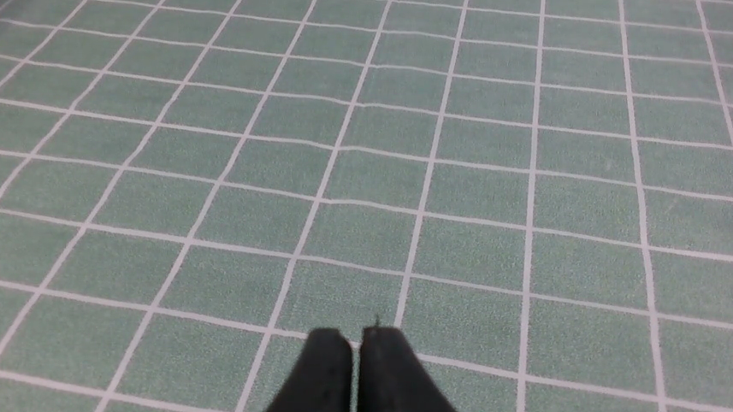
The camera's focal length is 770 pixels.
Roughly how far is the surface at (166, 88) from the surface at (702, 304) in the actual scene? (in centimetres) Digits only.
26.4
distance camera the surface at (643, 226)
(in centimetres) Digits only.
33.1
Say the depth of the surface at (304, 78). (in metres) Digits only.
0.402
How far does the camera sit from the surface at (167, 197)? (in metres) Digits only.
0.328
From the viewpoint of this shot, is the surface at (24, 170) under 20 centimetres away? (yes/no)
No
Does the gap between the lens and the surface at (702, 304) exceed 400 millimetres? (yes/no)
No
